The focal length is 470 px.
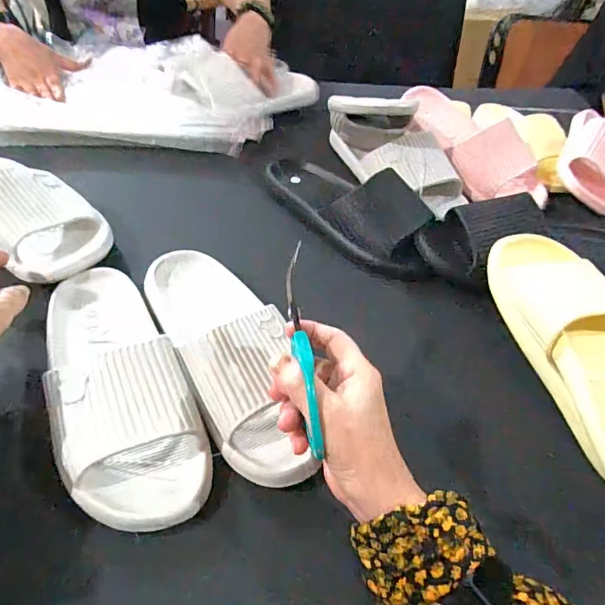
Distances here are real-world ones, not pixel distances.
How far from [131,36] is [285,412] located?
1.049m

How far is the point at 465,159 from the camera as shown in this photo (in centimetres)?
65.9

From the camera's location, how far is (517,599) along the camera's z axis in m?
0.266

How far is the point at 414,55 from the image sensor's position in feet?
4.112

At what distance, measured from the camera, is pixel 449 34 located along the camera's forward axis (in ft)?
4.016

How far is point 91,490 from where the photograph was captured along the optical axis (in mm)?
330

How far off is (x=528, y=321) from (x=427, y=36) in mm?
1076

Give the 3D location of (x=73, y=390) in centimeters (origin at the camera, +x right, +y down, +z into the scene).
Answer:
(-17.0, 6.5, 34.7)

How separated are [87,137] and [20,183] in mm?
227

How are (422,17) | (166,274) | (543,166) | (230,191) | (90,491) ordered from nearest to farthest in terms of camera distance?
1. (90,491)
2. (166,274)
3. (230,191)
4. (543,166)
5. (422,17)

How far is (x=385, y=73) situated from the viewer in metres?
1.294

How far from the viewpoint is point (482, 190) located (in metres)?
0.658

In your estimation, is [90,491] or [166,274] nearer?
[90,491]

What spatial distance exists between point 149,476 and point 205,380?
0.080m

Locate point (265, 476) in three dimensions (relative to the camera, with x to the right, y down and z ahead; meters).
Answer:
(-0.027, 0.130, 0.349)

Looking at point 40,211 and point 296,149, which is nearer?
point 40,211

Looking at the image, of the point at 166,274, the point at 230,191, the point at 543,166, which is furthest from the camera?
the point at 543,166

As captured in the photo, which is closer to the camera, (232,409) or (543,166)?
(232,409)

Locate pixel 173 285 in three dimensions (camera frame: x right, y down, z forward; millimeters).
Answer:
(-130, -17, 470)

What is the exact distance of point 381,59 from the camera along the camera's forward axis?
50.47 inches

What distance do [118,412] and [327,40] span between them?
125.9 cm

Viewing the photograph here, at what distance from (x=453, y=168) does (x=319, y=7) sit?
2.839ft

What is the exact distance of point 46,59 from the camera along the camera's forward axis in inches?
30.60
